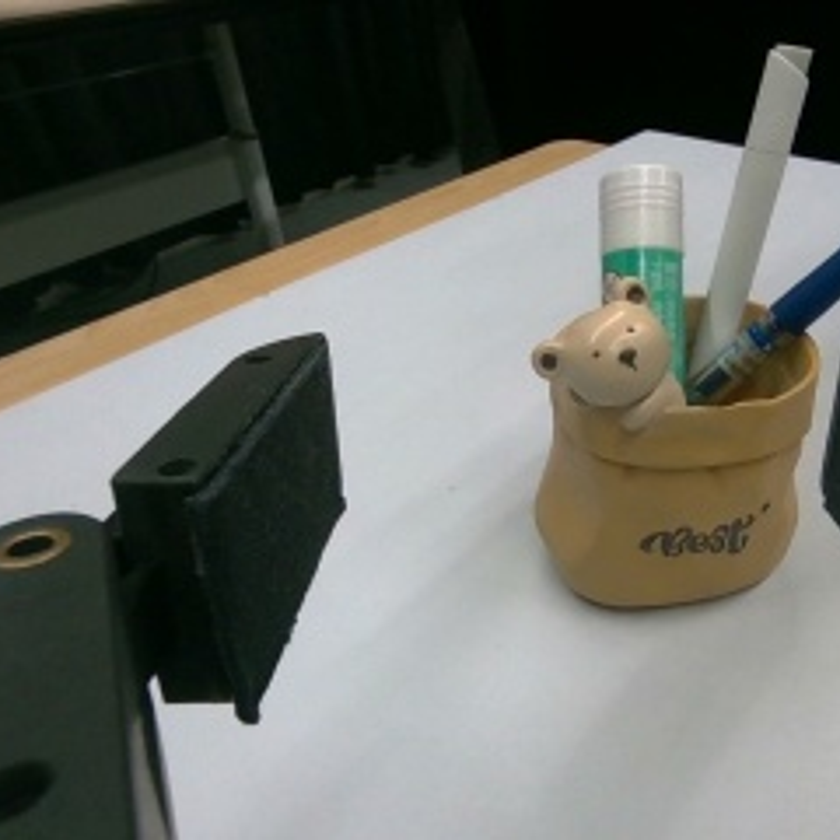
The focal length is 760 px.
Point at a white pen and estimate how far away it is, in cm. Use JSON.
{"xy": [757, 190], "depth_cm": 22.1}
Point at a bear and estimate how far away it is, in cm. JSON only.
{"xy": [614, 358], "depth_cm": 18.8}
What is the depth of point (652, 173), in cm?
22.9
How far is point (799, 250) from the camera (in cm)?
45.9
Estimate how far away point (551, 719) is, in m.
0.215
